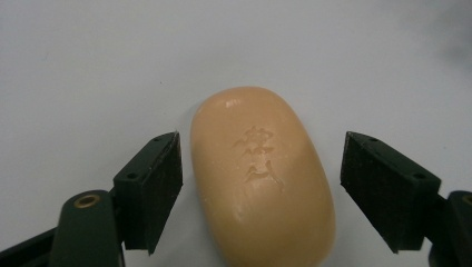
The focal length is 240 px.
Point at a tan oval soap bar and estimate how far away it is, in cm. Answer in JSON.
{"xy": [263, 186], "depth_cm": 9.8}
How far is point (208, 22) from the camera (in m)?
0.179
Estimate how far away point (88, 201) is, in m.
0.066
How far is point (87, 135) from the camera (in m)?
0.135
